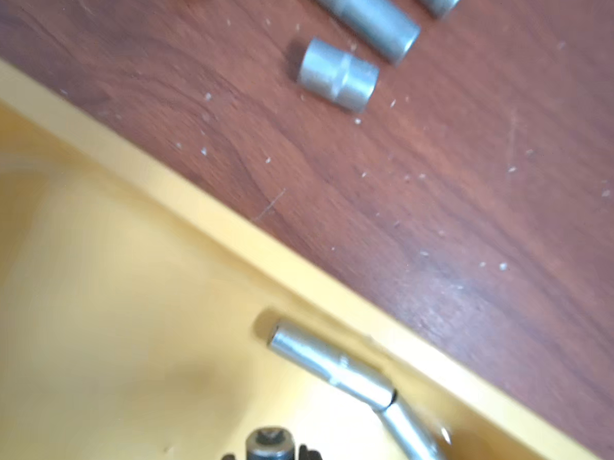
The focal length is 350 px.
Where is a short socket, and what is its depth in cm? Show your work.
Position in the image: (337, 76)
Edge pixels: (303, 59), (371, 93)
Span in pixels = √((371 − 303)² + (93 − 59)²) = 76 px
True span ≈ 2.4 cm
Distance from the camera = focal length × true span ÷ span in pixels = 350 × 2.4 ÷ 76 = 11.1 cm
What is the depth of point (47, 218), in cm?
11.9
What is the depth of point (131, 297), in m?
0.122
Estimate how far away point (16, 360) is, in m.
0.124
